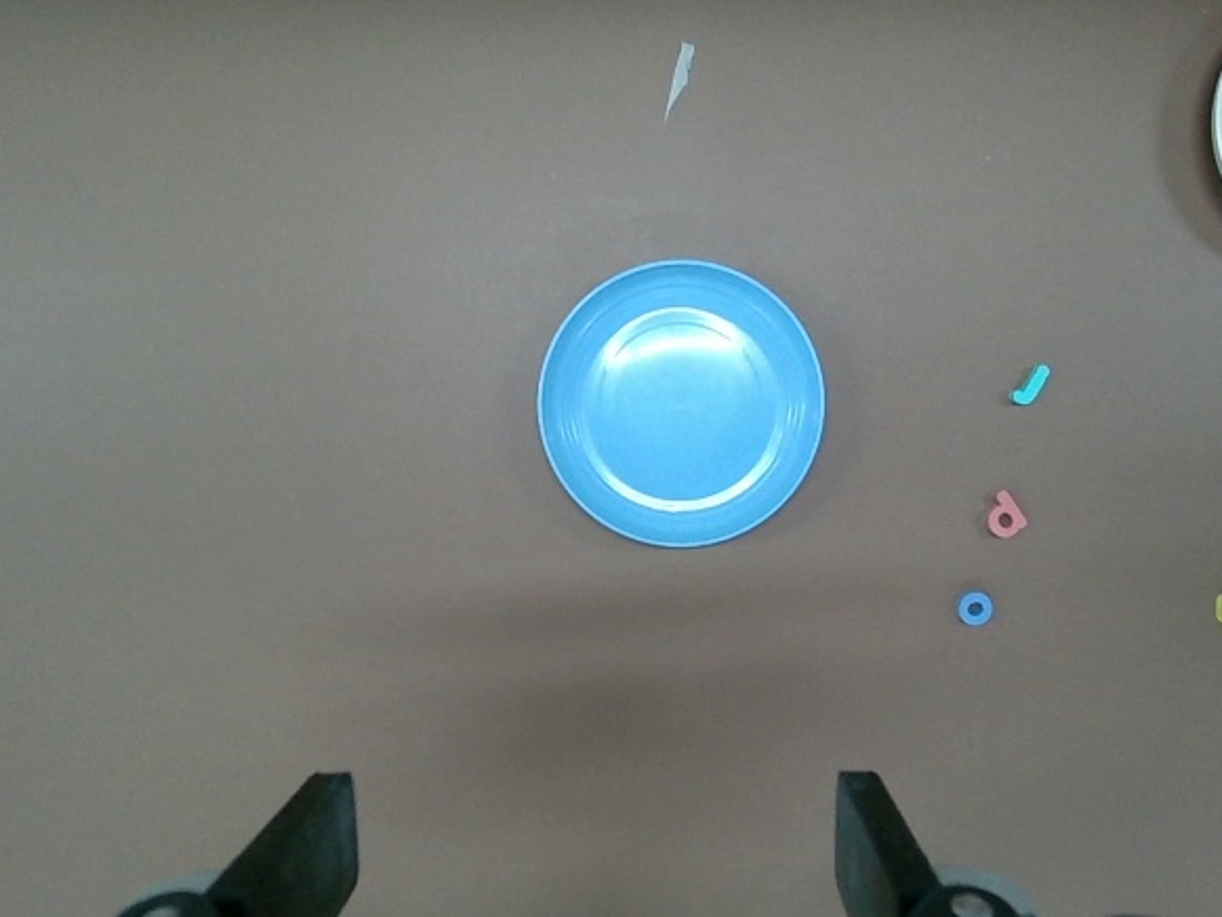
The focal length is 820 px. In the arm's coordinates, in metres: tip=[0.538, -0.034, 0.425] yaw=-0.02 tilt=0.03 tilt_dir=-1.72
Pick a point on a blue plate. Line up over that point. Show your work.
Blue plate: at (682, 390)
Going straight down, the gripper lands at: (639, 497)
Gap right in the image ~ 0.031 m
Gap up in the image ~ 0.076 m
Image right, in the arm's axes = (cos(yaw), sin(yaw)) = (cos(-0.02), sin(-0.02)) = (1.000, -0.020)
Image up, in the arm's axes = (-sin(yaw), cos(yaw)) = (0.020, 1.000)
Move = gap right * image right + gap up * image up = 0.031 * (1.000, -0.020) + 0.076 * (0.020, 1.000) = (0.033, 0.075) m
New position = tip + move = (0.538, -0.034) + (0.033, 0.075) = (0.571, 0.041) m
Distance to move = sqrt(0.033**2 + 0.075**2) = 0.082 m
Lined up already (within 0.02 m)? 0.082 >= 0.02, so no
